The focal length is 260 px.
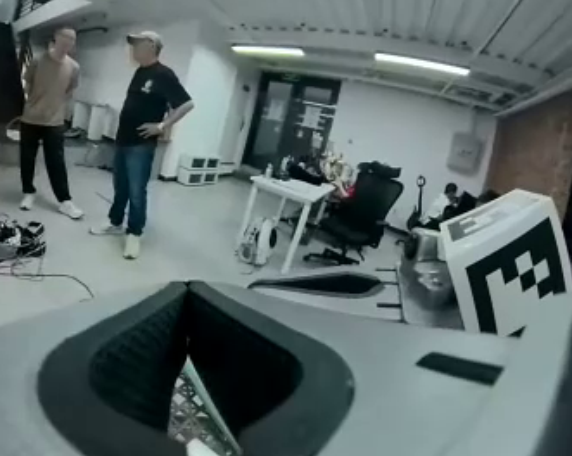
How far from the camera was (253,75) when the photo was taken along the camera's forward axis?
4932 millimetres

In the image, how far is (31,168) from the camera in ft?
5.029

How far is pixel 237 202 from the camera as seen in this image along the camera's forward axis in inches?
161.13

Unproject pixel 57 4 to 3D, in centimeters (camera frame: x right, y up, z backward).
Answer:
(-388.5, 400.9, -228.8)

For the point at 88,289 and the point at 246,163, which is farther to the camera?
the point at 246,163

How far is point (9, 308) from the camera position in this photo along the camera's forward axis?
86.9 centimetres

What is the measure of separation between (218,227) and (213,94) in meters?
2.573

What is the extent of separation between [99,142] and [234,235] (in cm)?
327.6

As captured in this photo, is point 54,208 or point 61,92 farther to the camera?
point 54,208

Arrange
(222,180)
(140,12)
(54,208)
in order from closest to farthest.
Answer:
(54,208), (140,12), (222,180)

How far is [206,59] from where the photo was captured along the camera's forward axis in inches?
137.01

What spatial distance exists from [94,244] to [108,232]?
0.218 metres

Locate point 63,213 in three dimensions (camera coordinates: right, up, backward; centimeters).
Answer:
(-198.0, 1.7, -181.5)

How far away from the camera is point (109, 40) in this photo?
131.39 inches

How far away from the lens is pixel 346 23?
2.929m

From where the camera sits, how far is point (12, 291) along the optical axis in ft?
3.121

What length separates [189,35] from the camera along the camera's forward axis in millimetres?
3064

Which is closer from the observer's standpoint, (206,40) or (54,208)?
(54,208)

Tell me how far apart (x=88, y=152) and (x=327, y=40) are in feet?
13.655

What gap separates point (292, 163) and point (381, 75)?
2.862m

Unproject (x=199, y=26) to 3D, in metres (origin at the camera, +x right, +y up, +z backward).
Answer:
(-1.106, 3.027, -3.028)

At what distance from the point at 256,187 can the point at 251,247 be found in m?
0.547

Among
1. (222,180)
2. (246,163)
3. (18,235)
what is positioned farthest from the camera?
(246,163)
